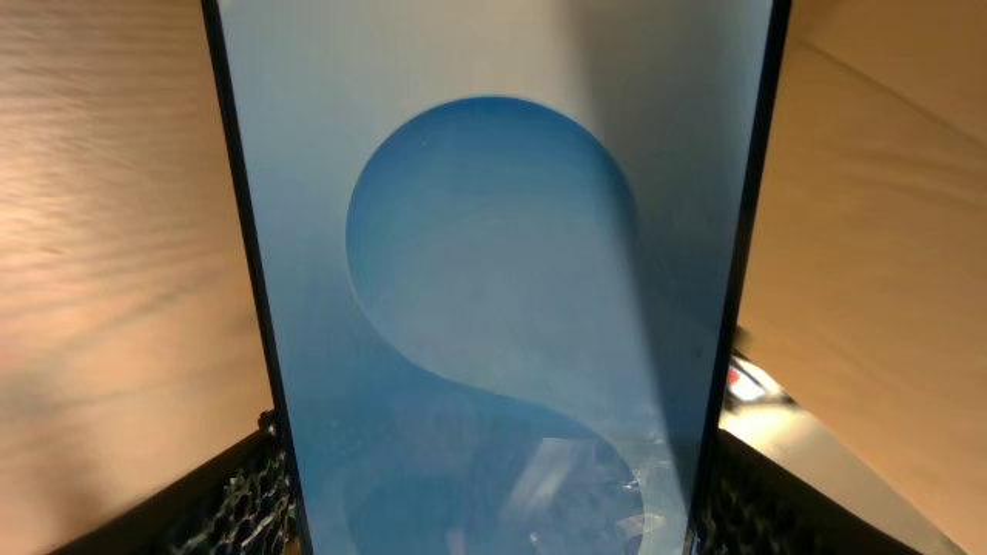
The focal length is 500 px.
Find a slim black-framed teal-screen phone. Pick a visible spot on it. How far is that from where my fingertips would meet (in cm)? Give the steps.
Where the fingertips would meet: pixel (492, 455), depth ≈ 9.5 cm
Slim black-framed teal-screen phone: pixel (498, 151), depth ≈ 7.3 cm
Ahead = object depth - fingertip depth = 7.3 - 9.5 = -2.2 cm
Right of the fingertips ≈ 0.1 cm
Down from the fingertips ≈ -5.2 cm
Distance = √(ahead² + right² + down²) = √((-2.2)² + 0.1² + (-5.2)²) = 5.6 cm
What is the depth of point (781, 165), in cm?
71.7
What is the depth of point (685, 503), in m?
0.087
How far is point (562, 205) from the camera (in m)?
0.075
